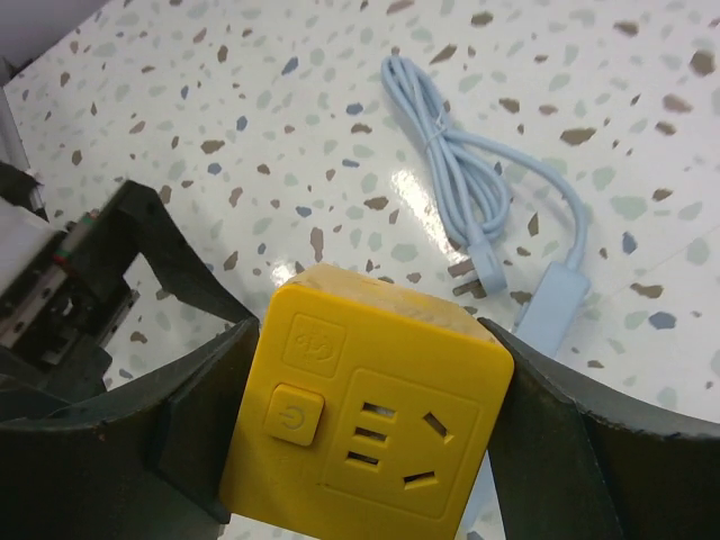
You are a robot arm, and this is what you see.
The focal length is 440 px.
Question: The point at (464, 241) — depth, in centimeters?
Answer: Approx. 32.5 cm.

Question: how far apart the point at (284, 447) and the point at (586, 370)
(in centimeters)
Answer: Approx. 25.9 cm.

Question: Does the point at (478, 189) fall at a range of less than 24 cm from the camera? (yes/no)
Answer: No.

